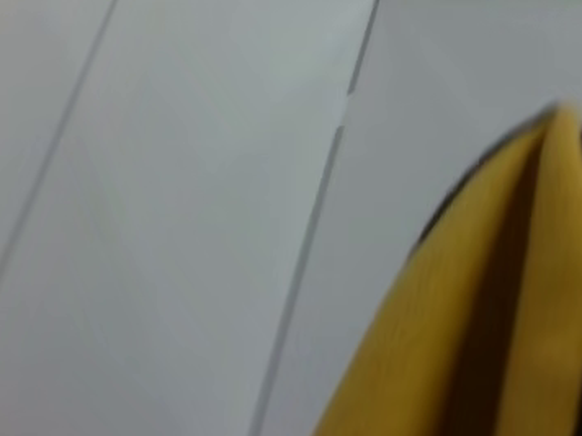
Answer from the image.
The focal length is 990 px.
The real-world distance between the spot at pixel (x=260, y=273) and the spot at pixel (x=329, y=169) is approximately 18.2 cm.
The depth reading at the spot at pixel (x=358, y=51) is 117.1 cm.
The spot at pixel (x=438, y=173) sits 104.7 cm from the camera.
